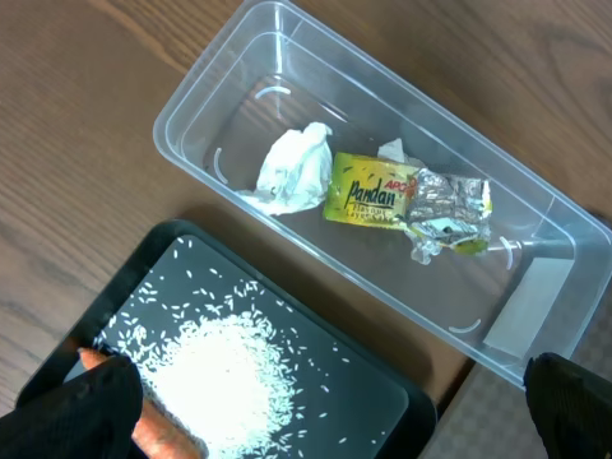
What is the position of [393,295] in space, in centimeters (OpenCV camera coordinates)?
(7.9, 5.9, 36.8)

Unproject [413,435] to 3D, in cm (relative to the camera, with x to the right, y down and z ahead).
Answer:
(9.3, 17.7, 34.8)

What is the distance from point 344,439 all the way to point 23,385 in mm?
263

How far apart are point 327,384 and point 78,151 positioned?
0.938 feet

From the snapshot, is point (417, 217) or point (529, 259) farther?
point (529, 259)

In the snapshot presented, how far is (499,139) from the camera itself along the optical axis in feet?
1.276

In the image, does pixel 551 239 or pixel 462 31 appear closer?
pixel 551 239

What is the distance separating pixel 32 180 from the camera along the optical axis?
1.144 ft

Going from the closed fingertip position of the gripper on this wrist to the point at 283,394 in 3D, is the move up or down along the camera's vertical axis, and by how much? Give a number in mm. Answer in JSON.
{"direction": "down", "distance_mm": 105}

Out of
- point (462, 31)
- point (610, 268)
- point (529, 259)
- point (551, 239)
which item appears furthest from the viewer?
point (462, 31)

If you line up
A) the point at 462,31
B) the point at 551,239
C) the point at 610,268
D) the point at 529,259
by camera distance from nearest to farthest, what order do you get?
1. the point at 610,268
2. the point at 551,239
3. the point at 529,259
4. the point at 462,31

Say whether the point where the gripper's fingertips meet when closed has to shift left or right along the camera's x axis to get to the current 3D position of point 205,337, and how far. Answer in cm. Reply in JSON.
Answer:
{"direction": "left", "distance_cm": 8.7}

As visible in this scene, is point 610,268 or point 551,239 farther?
point 551,239

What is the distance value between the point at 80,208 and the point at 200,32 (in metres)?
0.182

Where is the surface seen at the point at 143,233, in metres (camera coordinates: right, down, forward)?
(-0.135, 0.004, 0.353)

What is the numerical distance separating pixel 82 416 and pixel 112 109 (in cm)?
33.5

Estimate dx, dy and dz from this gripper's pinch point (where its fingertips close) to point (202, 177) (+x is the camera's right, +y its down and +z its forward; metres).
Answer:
(-0.070, -0.067, 0.172)

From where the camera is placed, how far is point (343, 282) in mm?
363

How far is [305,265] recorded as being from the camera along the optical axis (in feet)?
1.187

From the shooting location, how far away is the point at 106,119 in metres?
0.357

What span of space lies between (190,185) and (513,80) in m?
0.324

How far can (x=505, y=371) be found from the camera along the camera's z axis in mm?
277

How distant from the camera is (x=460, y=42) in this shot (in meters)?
0.393

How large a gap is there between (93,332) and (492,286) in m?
0.346

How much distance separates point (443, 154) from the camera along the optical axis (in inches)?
12.65

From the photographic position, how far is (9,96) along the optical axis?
35.2 cm

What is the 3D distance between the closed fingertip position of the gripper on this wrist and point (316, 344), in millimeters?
268
